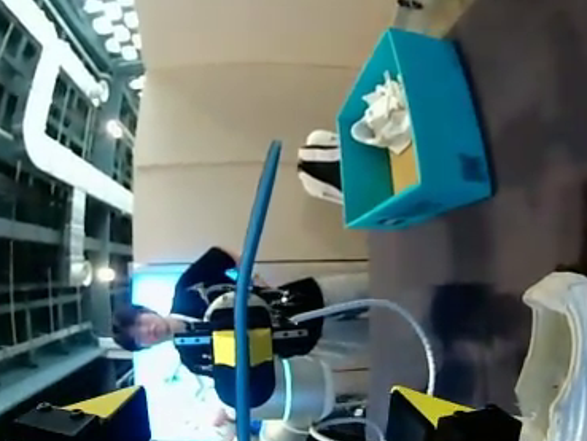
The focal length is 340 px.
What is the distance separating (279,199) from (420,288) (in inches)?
60.70

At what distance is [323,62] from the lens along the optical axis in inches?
93.60

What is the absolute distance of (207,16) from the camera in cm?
190.9

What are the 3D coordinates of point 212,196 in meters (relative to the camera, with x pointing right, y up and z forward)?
(-0.514, 0.159, 2.102)

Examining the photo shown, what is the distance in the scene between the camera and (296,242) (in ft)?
7.047

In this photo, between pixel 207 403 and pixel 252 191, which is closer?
pixel 207 403

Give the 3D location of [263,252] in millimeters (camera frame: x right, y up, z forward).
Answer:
(-190, -200, 2108)

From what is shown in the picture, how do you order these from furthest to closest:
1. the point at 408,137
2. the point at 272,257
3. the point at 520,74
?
1. the point at 272,257
2. the point at 408,137
3. the point at 520,74

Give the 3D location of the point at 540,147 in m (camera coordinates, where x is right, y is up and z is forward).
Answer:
(0.332, 0.112, 0.356)

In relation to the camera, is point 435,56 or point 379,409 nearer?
point 435,56

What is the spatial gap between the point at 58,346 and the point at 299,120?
665.2 cm

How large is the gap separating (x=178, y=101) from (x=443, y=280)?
6.923 feet

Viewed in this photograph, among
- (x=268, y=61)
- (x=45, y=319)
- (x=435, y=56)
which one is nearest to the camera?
(x=435, y=56)

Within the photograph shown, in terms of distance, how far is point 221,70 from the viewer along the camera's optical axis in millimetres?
2229

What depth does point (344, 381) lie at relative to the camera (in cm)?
216.4

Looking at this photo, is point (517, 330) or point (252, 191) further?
point (252, 191)

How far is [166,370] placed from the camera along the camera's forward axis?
5.548ft

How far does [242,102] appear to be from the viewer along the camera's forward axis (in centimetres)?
221.2

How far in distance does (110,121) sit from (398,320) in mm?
6615

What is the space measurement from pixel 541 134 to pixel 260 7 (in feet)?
6.922

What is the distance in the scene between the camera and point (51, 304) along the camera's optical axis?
5376 millimetres

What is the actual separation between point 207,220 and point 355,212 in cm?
144.7

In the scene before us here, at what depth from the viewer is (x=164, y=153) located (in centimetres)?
208.5
